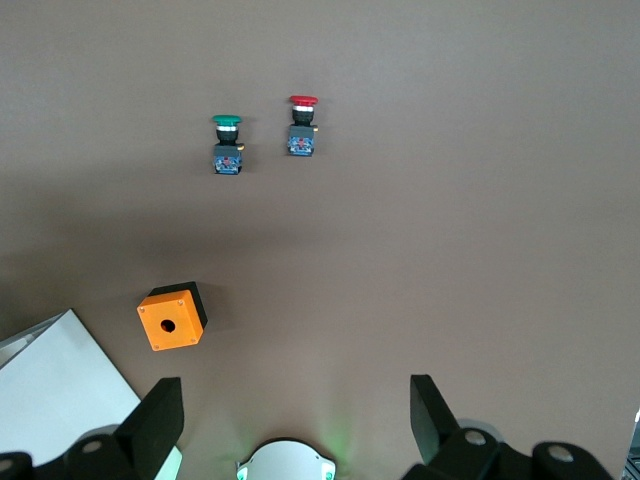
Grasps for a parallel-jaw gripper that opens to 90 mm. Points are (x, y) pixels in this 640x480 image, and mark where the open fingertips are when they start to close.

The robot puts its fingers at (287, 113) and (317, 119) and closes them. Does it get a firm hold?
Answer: Yes

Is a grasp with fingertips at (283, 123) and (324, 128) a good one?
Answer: Yes

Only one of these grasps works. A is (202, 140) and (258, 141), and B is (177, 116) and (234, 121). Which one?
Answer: A

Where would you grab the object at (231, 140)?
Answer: [[209, 143], [251, 146]]

